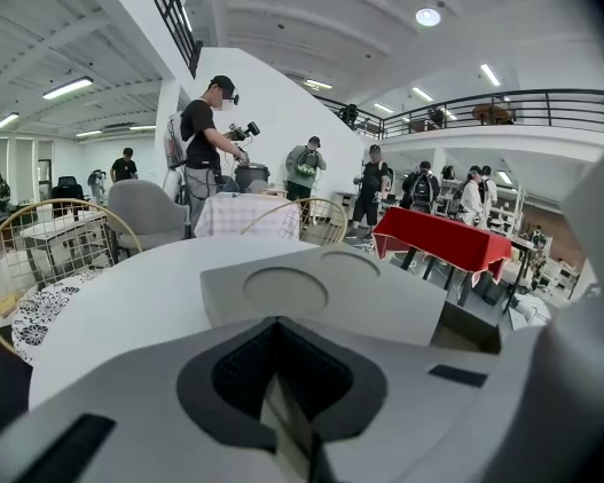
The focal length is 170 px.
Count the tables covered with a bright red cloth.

Just one.

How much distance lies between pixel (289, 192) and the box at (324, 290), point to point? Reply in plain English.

Roughly 3.1 metres in a straight line.

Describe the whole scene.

A gripper is in the foreground over a pale round table, seen through a wide-angle lens. Behind it is a large white hall with an upper level and black railings, where several people, some wearing caps and backpacks, stand around tables and equipment.

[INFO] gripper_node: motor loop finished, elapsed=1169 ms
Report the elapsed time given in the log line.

The elapsed time in the log line is 1169 ms.

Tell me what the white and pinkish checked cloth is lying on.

The checked cloth is draped over a table.

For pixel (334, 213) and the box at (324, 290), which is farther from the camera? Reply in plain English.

That would be pixel (334, 213).

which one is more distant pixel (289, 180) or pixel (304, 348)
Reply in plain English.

The more distant is pixel (289, 180).

